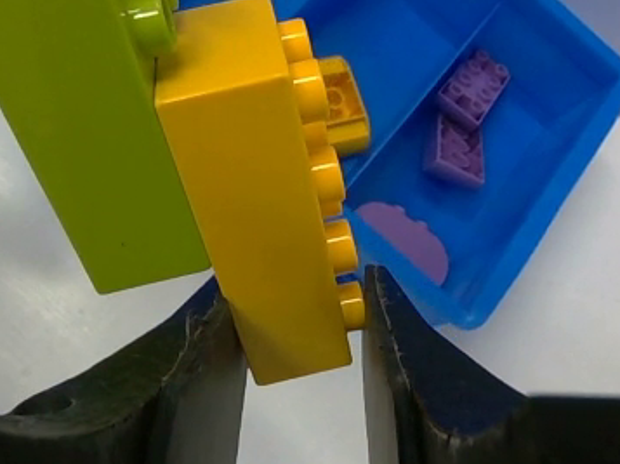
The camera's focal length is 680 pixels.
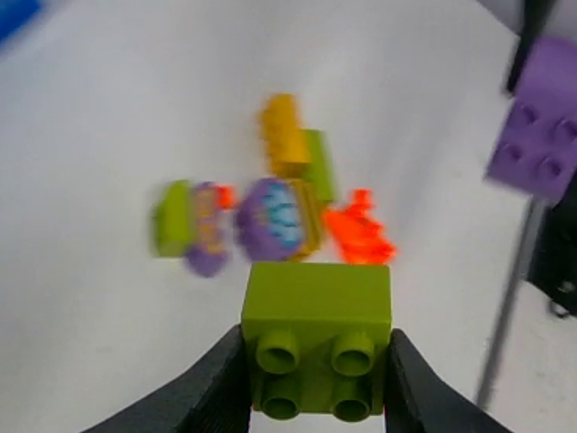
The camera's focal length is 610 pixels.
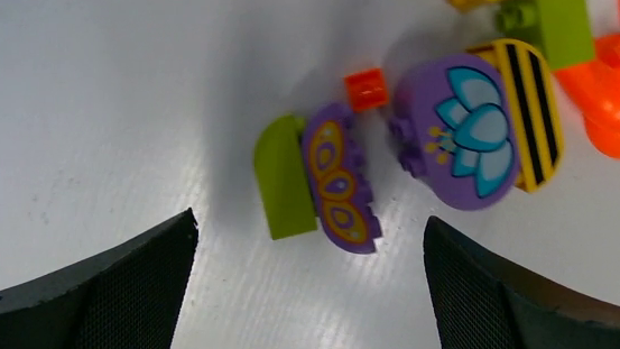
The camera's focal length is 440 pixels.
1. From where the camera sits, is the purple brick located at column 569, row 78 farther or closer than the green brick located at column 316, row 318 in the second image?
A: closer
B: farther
B
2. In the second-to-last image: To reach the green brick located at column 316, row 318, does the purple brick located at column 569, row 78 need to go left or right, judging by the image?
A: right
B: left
B
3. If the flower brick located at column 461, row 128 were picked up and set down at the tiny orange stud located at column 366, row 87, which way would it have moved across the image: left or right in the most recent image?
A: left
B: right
A
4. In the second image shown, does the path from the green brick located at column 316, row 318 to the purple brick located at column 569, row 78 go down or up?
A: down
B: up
B
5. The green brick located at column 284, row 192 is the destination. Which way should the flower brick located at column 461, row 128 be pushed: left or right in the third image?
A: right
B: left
B
